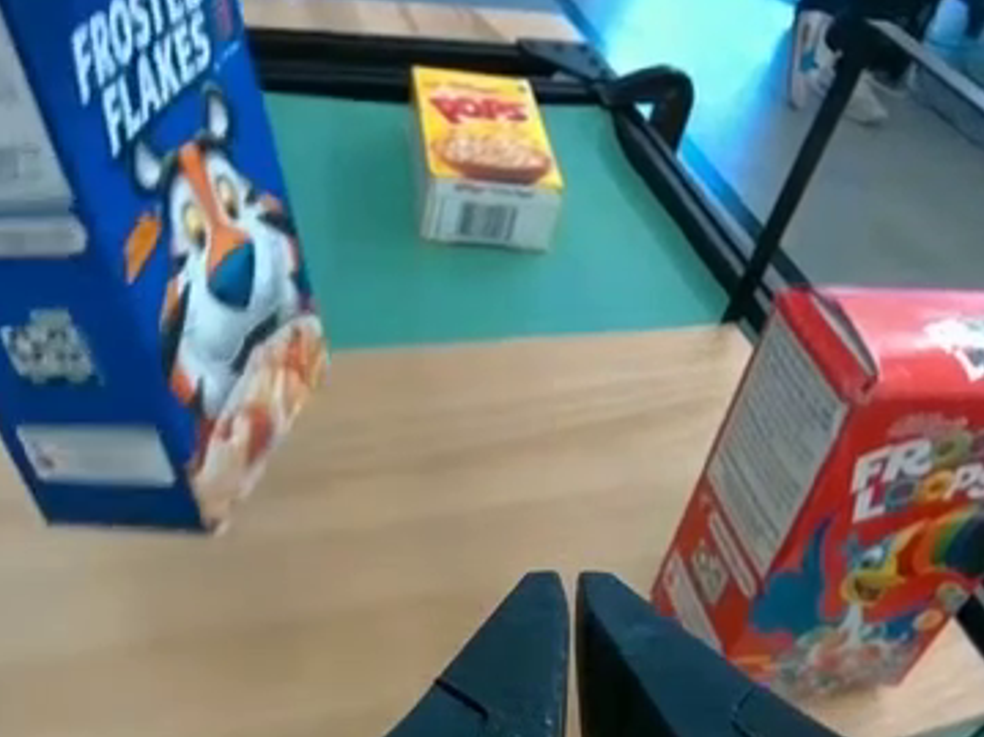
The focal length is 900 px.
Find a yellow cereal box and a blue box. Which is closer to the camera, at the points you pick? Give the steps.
Yellow cereal box: at (486, 157), depth ≈ 46.9 cm
Blue box: at (47, 102), depth ≈ 13.4 cm
Comparison: 13.4 < 46.9
Answer: blue box
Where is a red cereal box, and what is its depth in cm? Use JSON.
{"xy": [925, 404], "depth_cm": 18.8}
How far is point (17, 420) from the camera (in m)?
0.17
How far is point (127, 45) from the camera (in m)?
0.15
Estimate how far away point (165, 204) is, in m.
0.16
